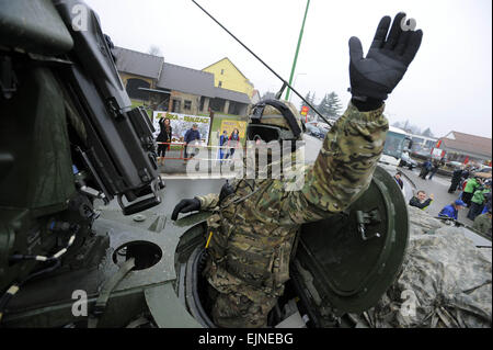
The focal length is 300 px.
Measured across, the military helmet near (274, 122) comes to 219 millimeters.
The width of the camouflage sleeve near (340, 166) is 169 millimeters.
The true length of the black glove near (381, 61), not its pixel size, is 277 millimeters.
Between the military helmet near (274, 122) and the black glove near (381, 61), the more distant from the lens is the military helmet.
